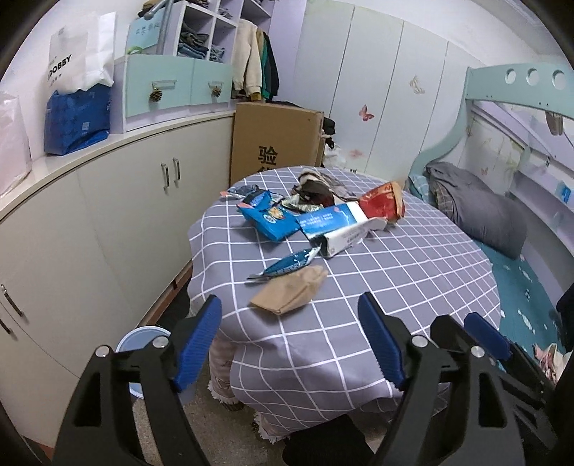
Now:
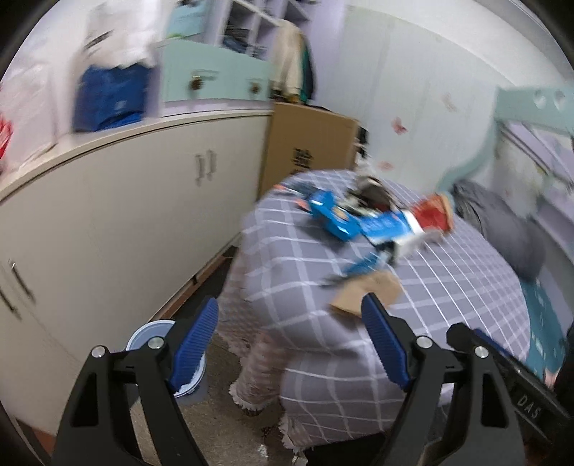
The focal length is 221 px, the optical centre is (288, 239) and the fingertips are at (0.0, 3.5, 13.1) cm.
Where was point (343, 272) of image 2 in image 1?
[265, 270]
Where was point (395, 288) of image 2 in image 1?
[321, 281]
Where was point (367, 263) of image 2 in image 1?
[295, 259]
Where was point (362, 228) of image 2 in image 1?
[299, 224]
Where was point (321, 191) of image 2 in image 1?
[264, 191]
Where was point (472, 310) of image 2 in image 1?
[420, 296]
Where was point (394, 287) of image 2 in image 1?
[320, 281]
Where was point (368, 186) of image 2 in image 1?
[306, 182]
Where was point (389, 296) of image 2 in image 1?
[312, 291]
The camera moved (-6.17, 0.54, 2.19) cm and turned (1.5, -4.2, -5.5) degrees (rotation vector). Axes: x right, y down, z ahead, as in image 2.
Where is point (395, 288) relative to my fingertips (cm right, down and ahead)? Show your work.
Same point in image 1: (321, 281)
Lens distortion: too large to triangulate
Estimated depth ≈ 19.8 cm
Right of the camera ≈ 10.6 cm
Down from the camera ≈ 4.9 cm
Offset = (right, down, depth) - fingertips = (10.6, 4.9, 19.8) - (0.0, 3.5, 13.1) = (10.6, 1.4, 6.7) cm
Between the fingers? no
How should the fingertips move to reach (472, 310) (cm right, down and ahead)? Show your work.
Same point in image 1: (420, 296)
Lens distortion: too large to triangulate
Estimated depth ≈ 20.4 cm
Right of the camera ≈ 24.3 cm
Down from the camera ≈ 9.4 cm
Offset = (right, down, depth) - fingertips = (24.3, 9.4, 20.4) - (0.0, 3.5, 13.1) = (24.3, 5.9, 7.3) cm
Between the fingers? no
